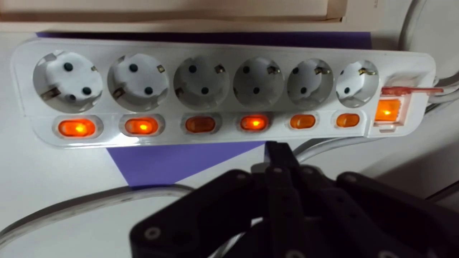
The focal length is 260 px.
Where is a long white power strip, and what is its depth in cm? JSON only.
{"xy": [112, 93], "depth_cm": 17.7}
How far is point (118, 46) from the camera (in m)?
0.166
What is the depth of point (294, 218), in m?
0.087
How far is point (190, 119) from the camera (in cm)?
19.3
